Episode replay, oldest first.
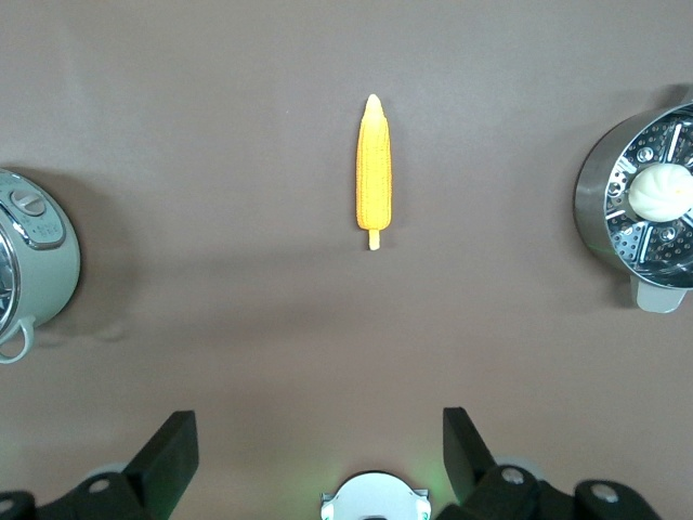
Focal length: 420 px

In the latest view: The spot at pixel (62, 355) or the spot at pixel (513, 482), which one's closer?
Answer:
The spot at pixel (513, 482), it seems.
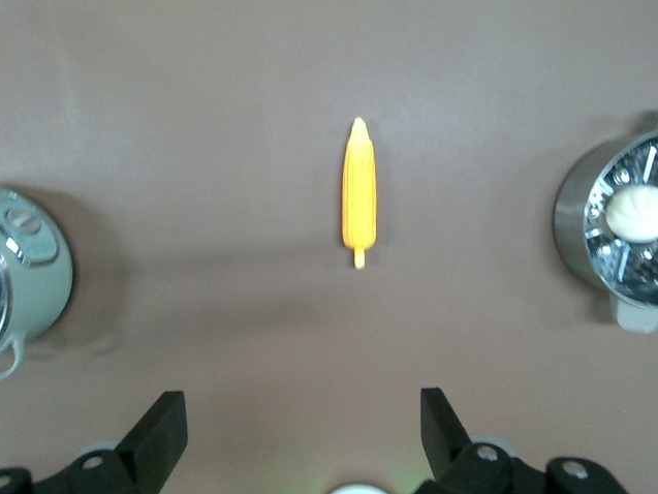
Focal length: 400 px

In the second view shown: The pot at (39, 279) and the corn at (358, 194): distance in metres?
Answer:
Approximately 0.453 m.
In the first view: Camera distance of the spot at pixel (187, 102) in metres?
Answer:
Roughly 0.592 m from the viewpoint.
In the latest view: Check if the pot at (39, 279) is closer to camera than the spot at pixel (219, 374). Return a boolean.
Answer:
true
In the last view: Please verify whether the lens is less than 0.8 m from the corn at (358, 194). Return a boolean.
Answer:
true
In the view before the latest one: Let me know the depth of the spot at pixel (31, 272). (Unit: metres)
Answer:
0.534 m from the camera.
